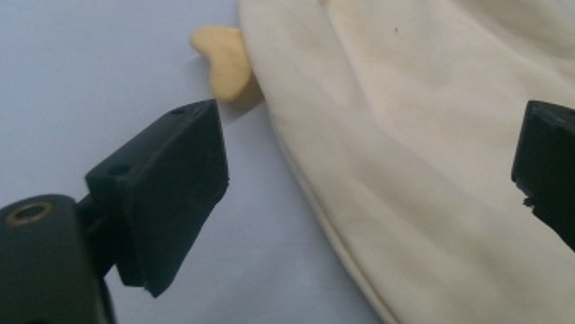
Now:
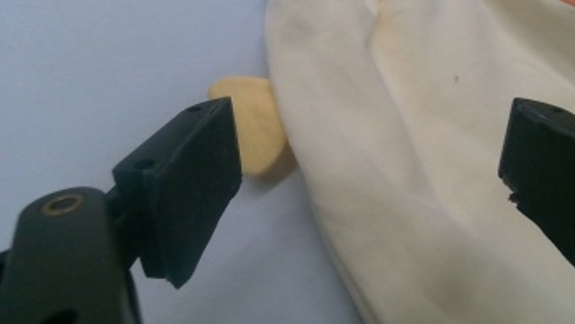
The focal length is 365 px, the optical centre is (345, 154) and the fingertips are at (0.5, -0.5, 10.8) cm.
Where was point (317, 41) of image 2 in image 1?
out of view
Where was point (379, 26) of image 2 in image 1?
out of view
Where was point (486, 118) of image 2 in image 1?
[420, 61]
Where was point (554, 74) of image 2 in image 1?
[482, 30]
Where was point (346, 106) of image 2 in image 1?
[302, 48]
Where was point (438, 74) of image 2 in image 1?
[381, 26]
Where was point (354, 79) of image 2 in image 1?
[310, 28]
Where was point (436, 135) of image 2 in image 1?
[378, 74]
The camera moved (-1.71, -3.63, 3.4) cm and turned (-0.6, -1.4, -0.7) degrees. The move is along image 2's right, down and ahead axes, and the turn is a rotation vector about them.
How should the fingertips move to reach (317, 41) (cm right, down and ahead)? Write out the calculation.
Match in image 1: out of view, so can't triangulate
Depth by eye ~ 16.2 cm
Right of the camera = (x - centre x) * depth / focal length = (317 - 345) * 16.2 / 365 = -1.2 cm
Down from the camera = (y - centre y) * depth / focal length = (41 - 154) * 16.2 / 365 = -5.0 cm
Offset = (right, down, depth) - fingertips = (-1.2, -5.0, 16.2) - (0.5, -0.5, 10.8) = (-1.7, -4.5, 5.4) cm
Between the fingers? no
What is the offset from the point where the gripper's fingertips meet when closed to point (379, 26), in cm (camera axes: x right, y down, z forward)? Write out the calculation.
Match in image 1: out of view, so can't triangulate
Depth by eye ~ 18.6 cm
Right of the camera = (x - centre x) * depth / focal length = (379 - 345) * 18.6 / 365 = 1.7 cm
Down from the camera = (y - centre y) * depth / focal length = (26 - 154) * 18.6 / 365 = -6.5 cm
Offset = (right, down, depth) - fingertips = (1.7, -6.5, 18.6) - (0.5, -0.5, 10.8) = (1.2, -6.0, 7.8) cm
Between the fingers? no
